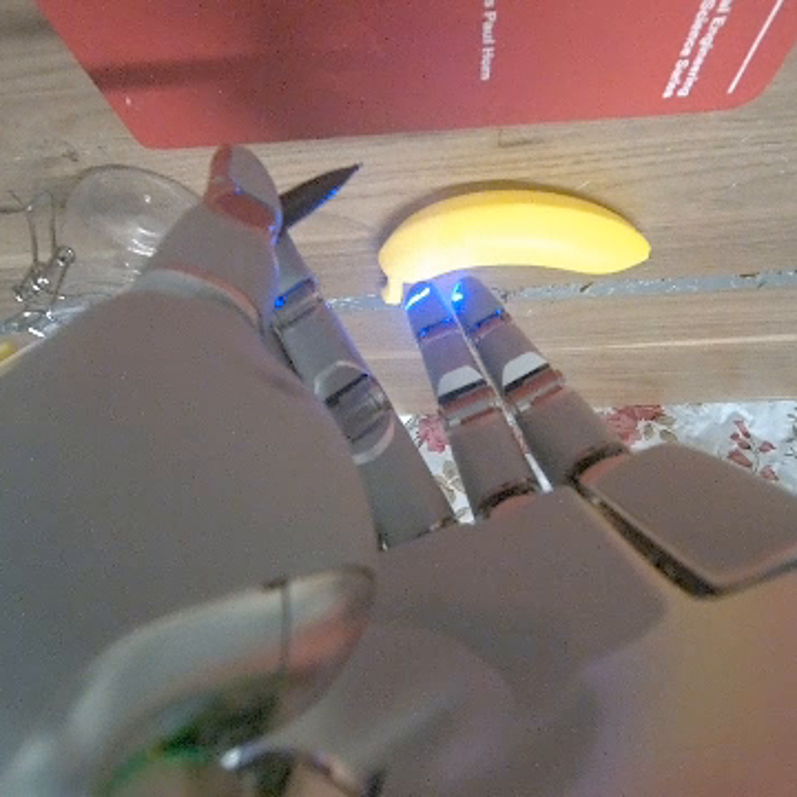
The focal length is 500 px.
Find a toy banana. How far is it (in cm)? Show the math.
Location: (512, 235)
Opposite edges: (380, 248), (624, 218)
Size in pixels = sqrt((624 - 380)^2 + (248 - 218)^2) = 246 px
Actual size ≈ 13.7 cm
Depth = focal length * actual size / size in pixels = 500 * 13.7 / 246 = 27.8 cm
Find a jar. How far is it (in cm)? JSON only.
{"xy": [131, 218], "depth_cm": 26.9}
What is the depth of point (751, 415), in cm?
58.0
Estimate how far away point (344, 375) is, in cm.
12.9
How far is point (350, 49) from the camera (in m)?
0.161
